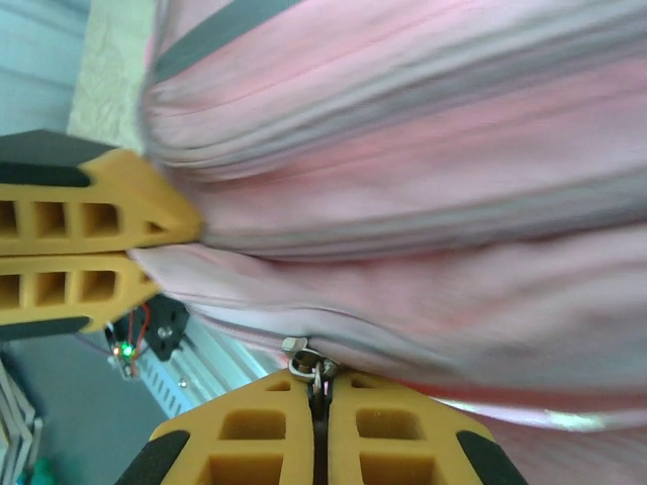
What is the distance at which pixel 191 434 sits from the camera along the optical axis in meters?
0.062

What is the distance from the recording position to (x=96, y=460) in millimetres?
489

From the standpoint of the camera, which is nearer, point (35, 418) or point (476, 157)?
point (476, 157)

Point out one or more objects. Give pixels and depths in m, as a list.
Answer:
- bag [425, 192]: 0.100 m

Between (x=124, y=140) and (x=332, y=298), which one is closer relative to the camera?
(x=332, y=298)

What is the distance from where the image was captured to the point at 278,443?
60 millimetres

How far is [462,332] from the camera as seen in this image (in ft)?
0.276

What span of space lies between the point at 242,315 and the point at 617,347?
7.8cm

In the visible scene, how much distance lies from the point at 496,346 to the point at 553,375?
1.1cm

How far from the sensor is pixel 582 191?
0.081 metres

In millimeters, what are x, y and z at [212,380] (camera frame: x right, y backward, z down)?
(-96, -351, 124)

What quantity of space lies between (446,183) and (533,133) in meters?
0.022

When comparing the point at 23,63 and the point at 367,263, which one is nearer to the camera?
the point at 367,263

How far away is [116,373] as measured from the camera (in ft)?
1.525

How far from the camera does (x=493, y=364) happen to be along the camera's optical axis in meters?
0.082

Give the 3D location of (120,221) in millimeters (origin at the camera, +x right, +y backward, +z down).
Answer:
(-59, -116, -5)

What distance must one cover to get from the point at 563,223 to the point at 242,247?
8.6cm

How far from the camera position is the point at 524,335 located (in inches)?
3.14
